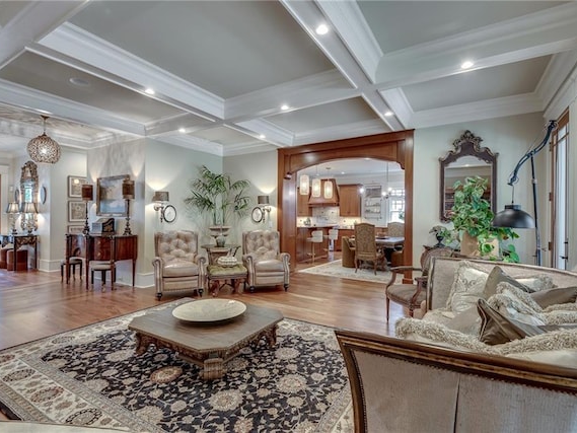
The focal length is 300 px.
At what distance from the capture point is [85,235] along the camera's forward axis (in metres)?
5.24

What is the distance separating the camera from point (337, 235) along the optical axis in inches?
406

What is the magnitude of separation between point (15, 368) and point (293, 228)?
5.11 meters

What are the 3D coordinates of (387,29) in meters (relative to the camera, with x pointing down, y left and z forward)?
(-1.75, -0.93, 2.86)

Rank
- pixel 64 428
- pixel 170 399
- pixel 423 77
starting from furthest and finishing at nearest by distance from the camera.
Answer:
pixel 423 77 > pixel 170 399 > pixel 64 428

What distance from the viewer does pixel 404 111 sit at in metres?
4.64

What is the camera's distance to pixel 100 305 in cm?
421

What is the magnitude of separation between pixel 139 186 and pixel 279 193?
2.77m

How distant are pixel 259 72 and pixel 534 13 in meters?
2.65

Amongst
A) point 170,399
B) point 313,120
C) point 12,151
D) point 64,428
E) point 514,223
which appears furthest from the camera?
point 12,151

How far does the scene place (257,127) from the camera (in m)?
5.41

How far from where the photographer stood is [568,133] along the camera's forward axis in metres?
3.20

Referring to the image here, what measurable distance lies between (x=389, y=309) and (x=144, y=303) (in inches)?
136

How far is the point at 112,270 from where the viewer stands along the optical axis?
5.18 m

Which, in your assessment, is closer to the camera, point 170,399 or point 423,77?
point 170,399

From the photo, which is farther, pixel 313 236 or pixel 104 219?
pixel 313 236

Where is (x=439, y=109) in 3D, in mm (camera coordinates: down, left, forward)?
(-1689, -2370, 4808)

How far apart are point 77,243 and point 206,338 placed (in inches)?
179

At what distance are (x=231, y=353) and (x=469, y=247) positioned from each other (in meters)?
2.86

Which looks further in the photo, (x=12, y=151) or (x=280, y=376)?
(x=12, y=151)

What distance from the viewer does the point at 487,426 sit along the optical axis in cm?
87

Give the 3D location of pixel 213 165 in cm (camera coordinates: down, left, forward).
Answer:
(-118, 175, 701)

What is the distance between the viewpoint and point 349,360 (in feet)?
3.58
